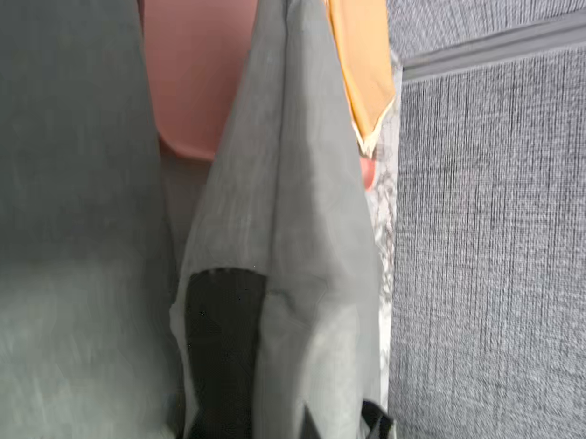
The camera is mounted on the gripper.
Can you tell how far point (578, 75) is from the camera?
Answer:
around 59.3 cm
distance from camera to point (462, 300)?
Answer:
around 67.0 cm
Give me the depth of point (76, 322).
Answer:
around 11.1 cm
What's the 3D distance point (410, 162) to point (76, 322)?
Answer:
around 70.2 cm
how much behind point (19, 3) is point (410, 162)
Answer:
around 62.5 cm
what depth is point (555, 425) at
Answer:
around 60.8 cm
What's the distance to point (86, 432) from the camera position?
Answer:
around 11.7 cm
